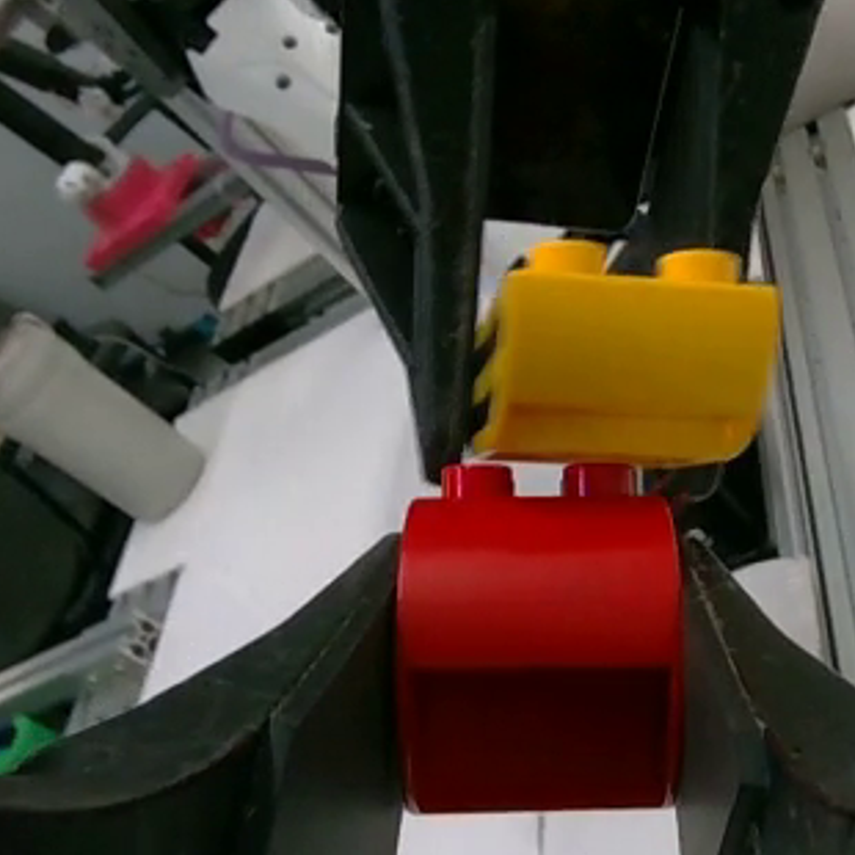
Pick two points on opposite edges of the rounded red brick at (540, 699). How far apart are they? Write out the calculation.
True span ≈ 3.6 cm
Endpoints: (540, 497), (540, 812)
Span in pixels = 812 − 497 = 315 px
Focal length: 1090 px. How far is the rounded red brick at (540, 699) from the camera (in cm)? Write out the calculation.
Depth = focal length × true span / span in pixels = 1090 × 3.6 / 315 = 12.5 cm
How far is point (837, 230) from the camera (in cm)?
64.9
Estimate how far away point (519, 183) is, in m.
0.22
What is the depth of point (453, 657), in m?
0.12
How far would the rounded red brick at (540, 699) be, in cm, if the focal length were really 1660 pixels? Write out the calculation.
Depth = focal length × true span / span in pixels = 1660 × 3.6 / 315 = 19.0 cm
